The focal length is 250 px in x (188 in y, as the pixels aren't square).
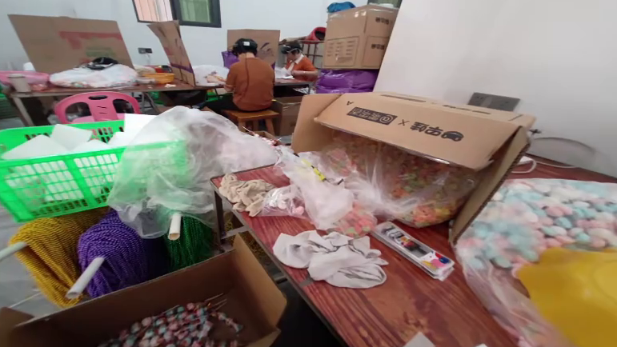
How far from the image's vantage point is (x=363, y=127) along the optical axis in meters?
0.611

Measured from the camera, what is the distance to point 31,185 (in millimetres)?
686

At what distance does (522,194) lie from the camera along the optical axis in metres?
0.610

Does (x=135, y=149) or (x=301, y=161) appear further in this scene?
(x=135, y=149)

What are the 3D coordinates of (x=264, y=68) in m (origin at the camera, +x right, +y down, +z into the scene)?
(-0.336, -1.048, 1.800)

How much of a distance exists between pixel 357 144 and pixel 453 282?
18.89 inches

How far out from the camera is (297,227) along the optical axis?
0.586 m

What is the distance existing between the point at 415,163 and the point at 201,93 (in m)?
2.895

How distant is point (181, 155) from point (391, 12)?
137.0cm

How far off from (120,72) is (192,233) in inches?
76.38

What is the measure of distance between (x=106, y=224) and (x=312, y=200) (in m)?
0.699

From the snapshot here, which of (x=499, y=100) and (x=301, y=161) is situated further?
(x=499, y=100)

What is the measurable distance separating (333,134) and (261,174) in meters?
0.289

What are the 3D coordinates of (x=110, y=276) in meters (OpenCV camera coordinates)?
(-0.615, 0.422, 0.743)

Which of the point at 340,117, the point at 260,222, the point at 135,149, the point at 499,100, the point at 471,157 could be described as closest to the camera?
the point at 471,157

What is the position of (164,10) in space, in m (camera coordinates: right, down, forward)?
(-1.950, -2.919, 2.979)

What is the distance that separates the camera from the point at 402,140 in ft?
1.861

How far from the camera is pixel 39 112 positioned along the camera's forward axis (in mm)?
2729

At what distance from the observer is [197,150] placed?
2.907 ft

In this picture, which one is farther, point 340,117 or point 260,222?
point 340,117

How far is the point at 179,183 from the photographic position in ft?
2.918

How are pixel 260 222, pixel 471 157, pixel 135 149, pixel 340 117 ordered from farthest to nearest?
1. pixel 135 149
2. pixel 340 117
3. pixel 260 222
4. pixel 471 157

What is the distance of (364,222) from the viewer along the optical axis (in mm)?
576
